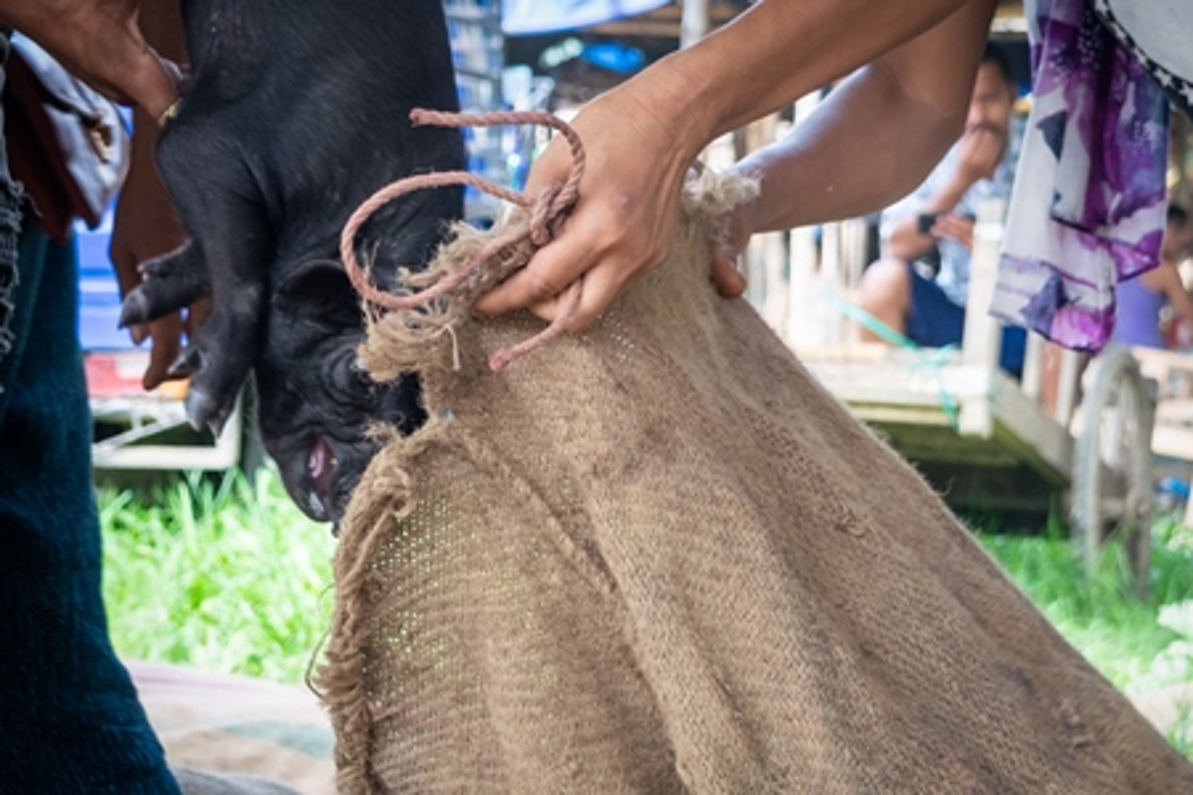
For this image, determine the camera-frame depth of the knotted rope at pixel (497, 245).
183 centimeters

